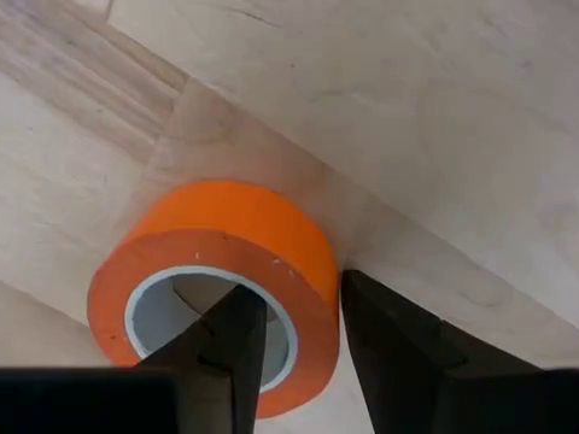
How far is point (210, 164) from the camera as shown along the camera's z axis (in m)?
0.095

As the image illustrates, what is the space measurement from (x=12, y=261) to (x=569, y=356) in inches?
6.55

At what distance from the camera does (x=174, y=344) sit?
64 mm

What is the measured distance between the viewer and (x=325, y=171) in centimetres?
9.3

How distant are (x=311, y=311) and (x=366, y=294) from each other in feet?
0.045

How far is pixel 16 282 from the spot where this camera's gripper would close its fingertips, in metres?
0.095

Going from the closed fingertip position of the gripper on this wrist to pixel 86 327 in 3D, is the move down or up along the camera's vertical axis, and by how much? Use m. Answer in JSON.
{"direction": "down", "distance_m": 0.019}

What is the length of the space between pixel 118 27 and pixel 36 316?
0.335 ft

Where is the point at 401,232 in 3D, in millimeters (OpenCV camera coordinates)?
(27, 4, 98)

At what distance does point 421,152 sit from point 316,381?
5.8 centimetres

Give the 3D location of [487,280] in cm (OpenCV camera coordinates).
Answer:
(5.0, 1.6, 10.2)

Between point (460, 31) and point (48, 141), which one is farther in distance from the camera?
point (48, 141)

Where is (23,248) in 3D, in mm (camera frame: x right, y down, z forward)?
(-82, 10, 115)

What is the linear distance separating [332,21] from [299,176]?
0.034 meters

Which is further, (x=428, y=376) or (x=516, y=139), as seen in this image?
(x=516, y=139)

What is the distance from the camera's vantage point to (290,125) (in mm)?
89

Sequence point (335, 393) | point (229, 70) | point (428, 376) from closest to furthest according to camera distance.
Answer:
1. point (428, 376)
2. point (229, 70)
3. point (335, 393)

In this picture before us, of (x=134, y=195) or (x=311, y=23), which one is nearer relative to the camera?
(x=311, y=23)

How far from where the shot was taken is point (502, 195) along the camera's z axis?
0.298 feet

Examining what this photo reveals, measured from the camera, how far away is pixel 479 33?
0.076m

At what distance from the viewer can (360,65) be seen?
0.266 feet

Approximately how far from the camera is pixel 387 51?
79 mm

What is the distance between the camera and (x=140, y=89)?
0.088m

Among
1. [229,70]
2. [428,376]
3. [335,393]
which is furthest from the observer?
[335,393]

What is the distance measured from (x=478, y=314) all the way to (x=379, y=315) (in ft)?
0.140

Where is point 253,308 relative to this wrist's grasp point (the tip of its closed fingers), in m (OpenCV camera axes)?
(-0.011, 0.000, -0.029)

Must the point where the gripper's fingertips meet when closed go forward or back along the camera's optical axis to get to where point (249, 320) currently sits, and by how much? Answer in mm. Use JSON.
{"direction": "back", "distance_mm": 34}
